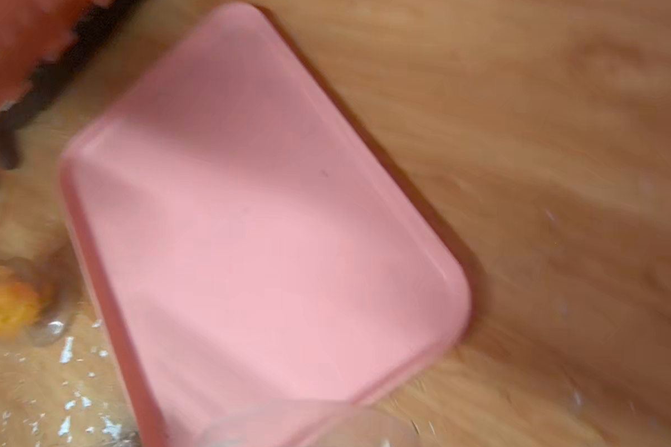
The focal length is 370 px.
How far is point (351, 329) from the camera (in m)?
0.23
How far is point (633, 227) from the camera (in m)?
0.20
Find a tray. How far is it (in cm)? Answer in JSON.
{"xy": [257, 214], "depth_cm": 26.5}
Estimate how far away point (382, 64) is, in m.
0.26
